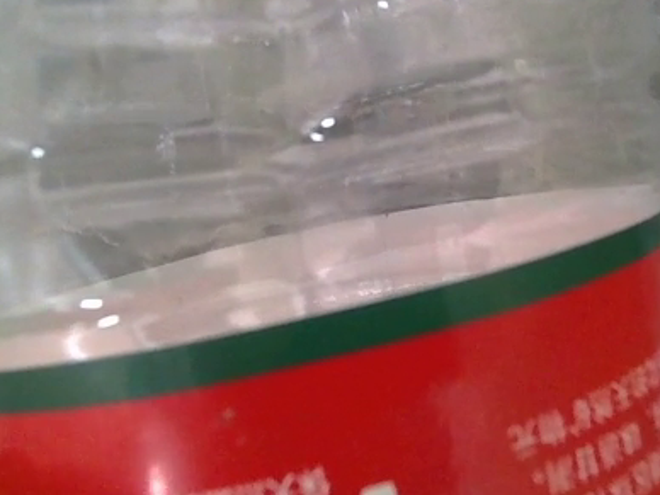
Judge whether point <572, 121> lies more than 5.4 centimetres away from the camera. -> Yep
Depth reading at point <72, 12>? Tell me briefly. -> Maybe 9 centimetres.
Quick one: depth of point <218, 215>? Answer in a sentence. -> The depth is 9 centimetres.
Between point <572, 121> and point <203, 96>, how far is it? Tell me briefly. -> Looks like 5 centimetres.
